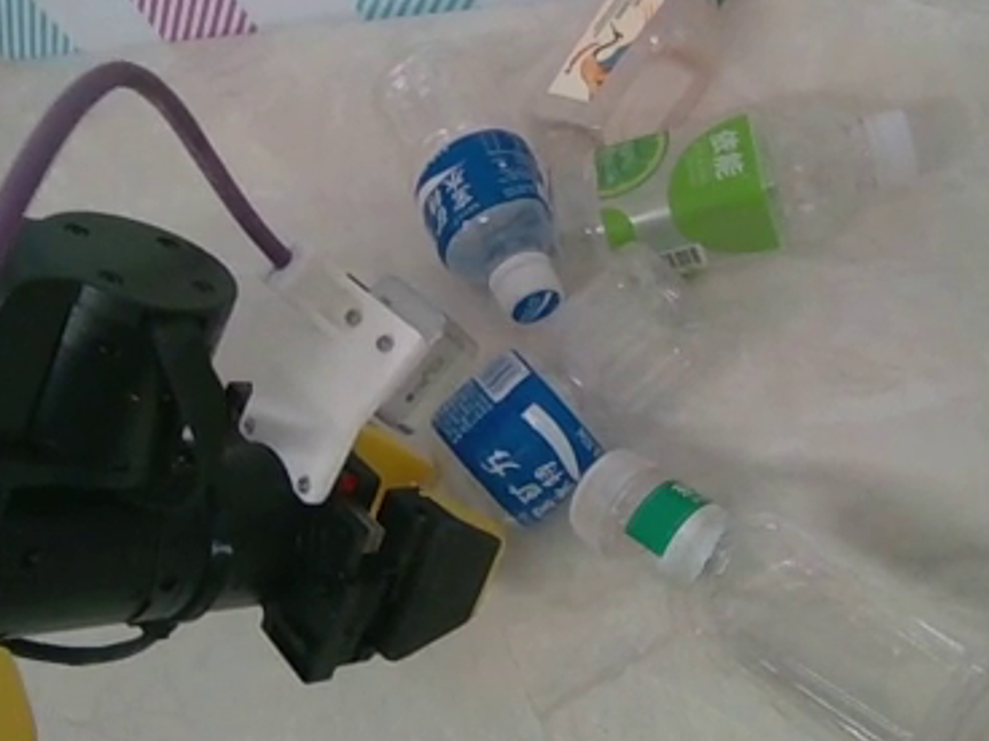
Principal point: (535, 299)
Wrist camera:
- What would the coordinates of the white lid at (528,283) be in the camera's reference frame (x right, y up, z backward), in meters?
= [-0.003, 0.007, -0.488]
